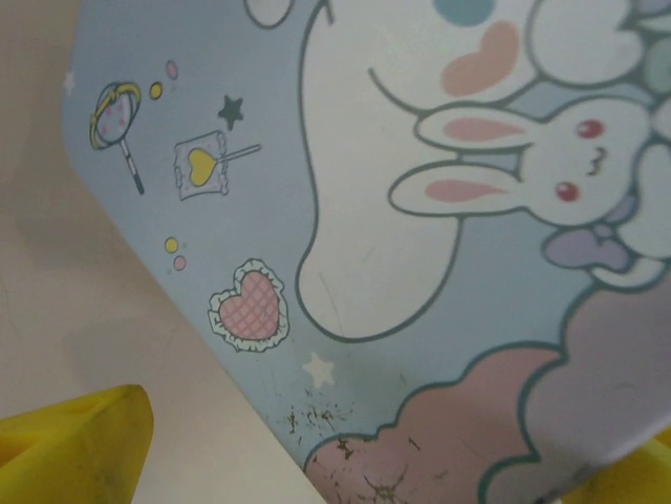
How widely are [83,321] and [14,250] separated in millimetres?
115

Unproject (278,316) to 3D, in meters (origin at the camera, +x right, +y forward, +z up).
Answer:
(-0.010, 0.072, -0.011)

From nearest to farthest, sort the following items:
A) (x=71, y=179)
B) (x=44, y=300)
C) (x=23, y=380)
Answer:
(x=71, y=179) < (x=44, y=300) < (x=23, y=380)

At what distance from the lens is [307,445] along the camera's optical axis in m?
0.072

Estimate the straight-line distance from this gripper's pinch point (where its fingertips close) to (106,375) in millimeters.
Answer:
232

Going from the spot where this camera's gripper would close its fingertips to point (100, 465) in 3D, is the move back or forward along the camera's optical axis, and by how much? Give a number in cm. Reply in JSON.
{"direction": "back", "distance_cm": 1.7}

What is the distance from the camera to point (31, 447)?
67 millimetres

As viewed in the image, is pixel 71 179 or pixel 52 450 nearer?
pixel 52 450

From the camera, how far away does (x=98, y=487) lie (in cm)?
7.6

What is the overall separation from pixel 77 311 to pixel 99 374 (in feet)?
0.148

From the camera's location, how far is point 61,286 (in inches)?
11.24

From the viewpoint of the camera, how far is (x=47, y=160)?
10.83 inches

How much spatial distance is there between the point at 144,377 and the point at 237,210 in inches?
8.09

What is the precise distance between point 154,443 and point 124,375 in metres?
0.045

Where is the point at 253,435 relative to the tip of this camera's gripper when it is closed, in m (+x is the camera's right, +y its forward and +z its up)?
(-0.040, 0.095, -0.050)

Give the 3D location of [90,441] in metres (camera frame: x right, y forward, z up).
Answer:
(-0.044, 0.073, -0.034)

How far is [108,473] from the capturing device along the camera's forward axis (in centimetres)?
7.9

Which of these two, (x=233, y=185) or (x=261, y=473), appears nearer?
(x=233, y=185)

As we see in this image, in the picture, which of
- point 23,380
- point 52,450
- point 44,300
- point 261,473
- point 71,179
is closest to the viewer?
point 52,450

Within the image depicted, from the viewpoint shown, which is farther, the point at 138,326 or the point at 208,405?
the point at 138,326

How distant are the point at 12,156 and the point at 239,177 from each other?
33.4cm

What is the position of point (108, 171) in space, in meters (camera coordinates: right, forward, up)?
(-0.051, 0.092, 0.018)

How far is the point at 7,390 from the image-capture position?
37.6 cm

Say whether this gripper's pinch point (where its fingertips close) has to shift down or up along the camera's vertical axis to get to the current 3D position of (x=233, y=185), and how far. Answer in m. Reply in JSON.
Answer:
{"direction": "up", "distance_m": 0.047}

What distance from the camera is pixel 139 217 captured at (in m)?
0.088

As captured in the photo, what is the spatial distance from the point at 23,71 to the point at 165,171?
0.290 metres

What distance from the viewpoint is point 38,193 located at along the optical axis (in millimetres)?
290
